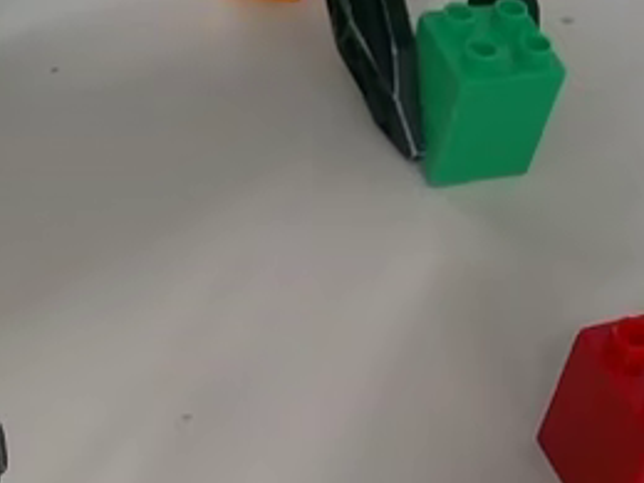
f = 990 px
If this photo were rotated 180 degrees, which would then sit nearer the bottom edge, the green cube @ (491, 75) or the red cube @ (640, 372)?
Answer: the green cube
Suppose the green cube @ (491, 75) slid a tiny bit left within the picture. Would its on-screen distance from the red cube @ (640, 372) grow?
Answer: yes
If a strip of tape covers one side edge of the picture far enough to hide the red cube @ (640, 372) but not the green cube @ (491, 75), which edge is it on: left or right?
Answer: right
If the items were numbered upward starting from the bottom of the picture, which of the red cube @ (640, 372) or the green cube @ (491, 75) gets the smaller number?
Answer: the red cube
